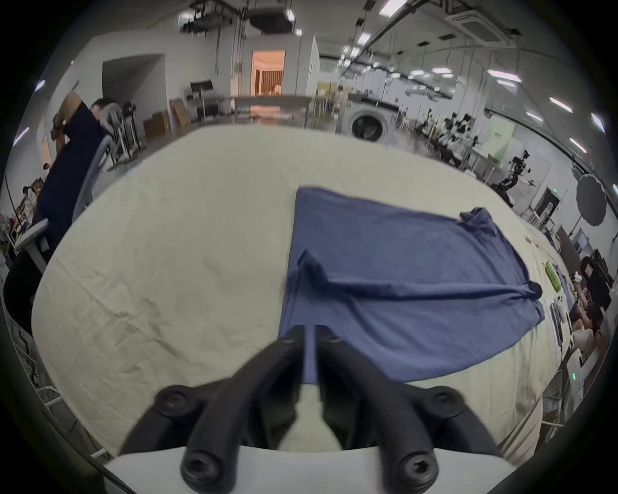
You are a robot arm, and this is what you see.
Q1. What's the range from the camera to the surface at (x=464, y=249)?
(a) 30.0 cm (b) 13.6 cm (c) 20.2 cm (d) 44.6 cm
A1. (a) 30.0 cm

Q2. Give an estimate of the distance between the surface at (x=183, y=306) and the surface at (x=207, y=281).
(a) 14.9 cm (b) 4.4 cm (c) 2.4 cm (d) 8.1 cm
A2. (b) 4.4 cm

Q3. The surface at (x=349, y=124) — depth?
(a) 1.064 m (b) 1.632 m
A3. (b) 1.632 m

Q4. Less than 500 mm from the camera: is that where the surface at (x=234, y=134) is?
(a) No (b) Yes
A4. (a) No

